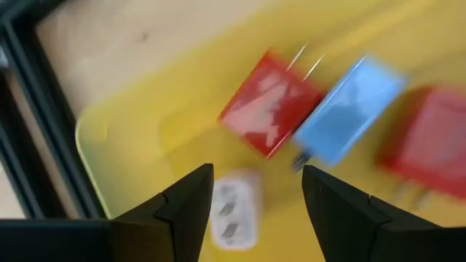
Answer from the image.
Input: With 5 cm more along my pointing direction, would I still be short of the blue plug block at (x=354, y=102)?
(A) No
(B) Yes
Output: (A)
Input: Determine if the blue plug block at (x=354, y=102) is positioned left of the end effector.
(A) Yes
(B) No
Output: (B)
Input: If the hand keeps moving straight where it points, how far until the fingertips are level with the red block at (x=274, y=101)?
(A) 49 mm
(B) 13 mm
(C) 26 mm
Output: (A)
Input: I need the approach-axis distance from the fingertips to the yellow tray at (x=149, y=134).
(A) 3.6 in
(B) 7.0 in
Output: (A)
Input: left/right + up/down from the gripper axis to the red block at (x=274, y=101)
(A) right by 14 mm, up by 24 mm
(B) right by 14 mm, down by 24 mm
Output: (A)
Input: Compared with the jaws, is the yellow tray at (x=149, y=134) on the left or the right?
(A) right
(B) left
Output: (B)
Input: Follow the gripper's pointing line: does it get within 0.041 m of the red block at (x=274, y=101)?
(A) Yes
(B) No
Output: (A)
